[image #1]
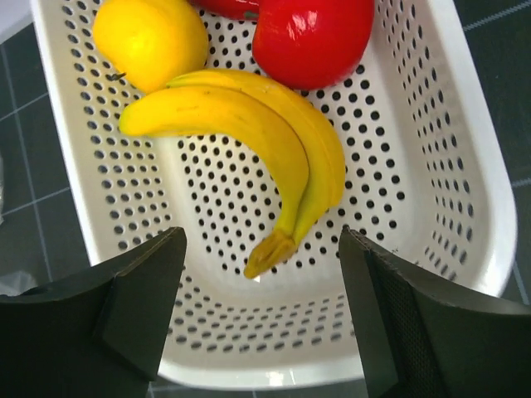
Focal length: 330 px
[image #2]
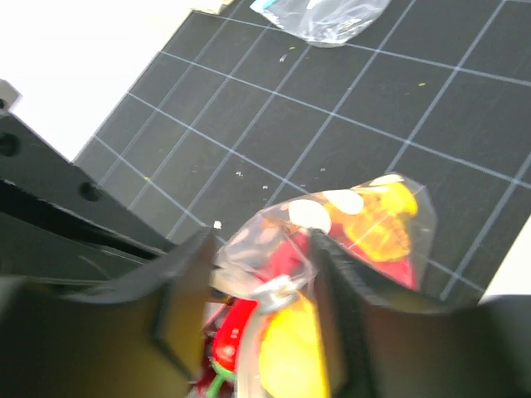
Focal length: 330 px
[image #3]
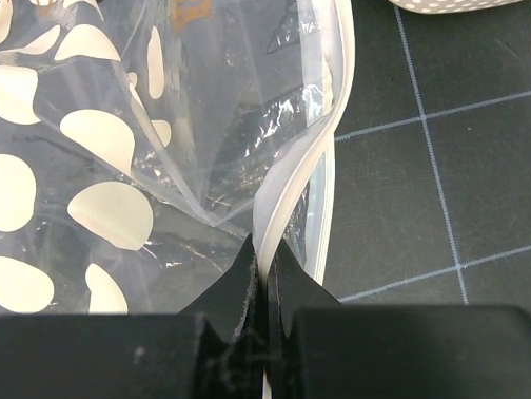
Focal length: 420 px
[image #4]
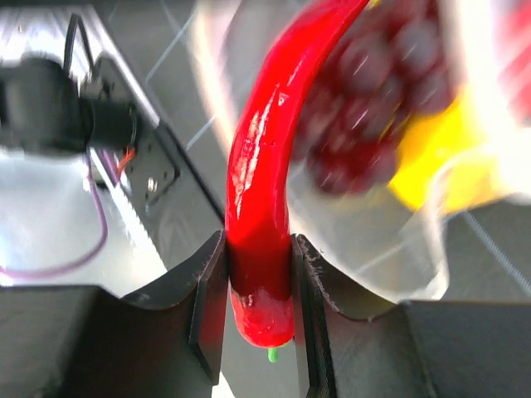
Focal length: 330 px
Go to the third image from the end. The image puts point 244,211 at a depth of 419 millimeters.
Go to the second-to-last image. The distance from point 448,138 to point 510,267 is 102 millimeters.
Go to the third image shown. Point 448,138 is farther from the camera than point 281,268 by 176 millimeters.
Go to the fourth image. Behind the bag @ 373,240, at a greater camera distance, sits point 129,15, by 115 millimeters.
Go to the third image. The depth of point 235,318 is 78 millimeters.
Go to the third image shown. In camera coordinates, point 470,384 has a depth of 30 millimeters.
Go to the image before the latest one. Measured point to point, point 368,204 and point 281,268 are 186 millimeters apart.
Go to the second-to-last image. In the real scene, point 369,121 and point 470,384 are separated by 268 millimeters, point to point.
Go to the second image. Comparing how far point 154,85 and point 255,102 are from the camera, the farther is point 154,85.
